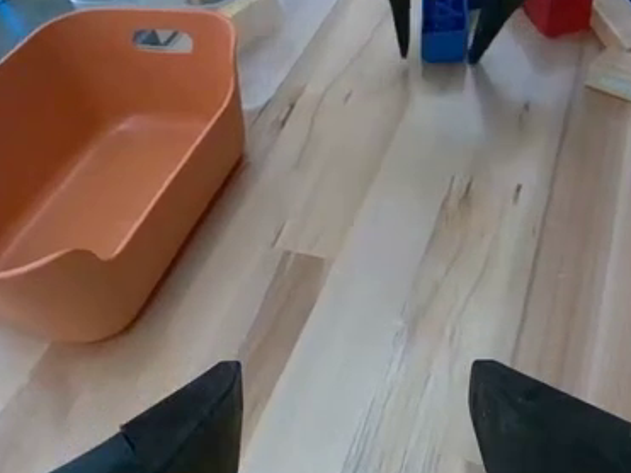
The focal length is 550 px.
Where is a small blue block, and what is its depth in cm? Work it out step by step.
Location: (437, 50)
Edges: (422, 25), (466, 25)
Apparent size = 466 - 422 = 44 px
Real size: about 2.9 cm
Depth = focal length * real size / apparent size = 550 * 2.9 / 44 = 36.2 cm
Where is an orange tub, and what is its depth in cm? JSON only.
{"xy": [36, 203], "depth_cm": 36.1}
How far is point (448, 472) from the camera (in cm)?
22.4
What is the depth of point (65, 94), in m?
0.369
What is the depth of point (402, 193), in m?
0.320
